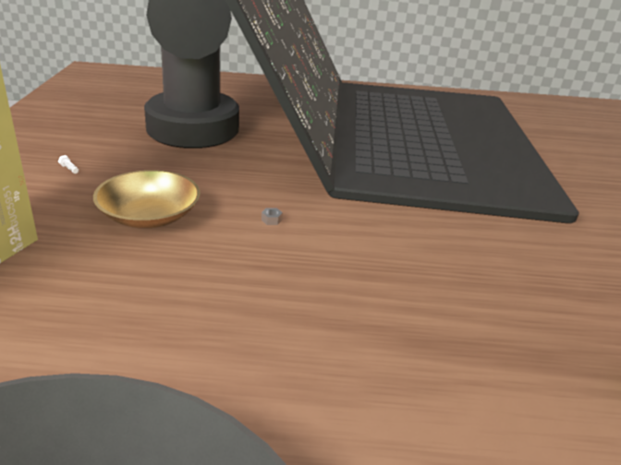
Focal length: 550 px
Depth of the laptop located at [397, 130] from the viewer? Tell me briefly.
I'd estimate 65.8 cm.
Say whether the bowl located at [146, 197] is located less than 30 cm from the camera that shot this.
nope
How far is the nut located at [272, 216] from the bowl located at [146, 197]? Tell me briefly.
About 11.9 cm, straight-line.
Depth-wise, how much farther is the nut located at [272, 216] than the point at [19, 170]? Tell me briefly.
Roughly 8.4 cm farther from the camera.
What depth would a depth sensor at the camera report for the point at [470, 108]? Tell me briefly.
75.1 cm, roughly.
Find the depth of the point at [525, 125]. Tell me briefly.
It's about 74.4 cm away.
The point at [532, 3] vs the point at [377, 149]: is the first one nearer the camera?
nope
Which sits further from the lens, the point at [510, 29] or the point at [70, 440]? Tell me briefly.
I'd go with the point at [510, 29].
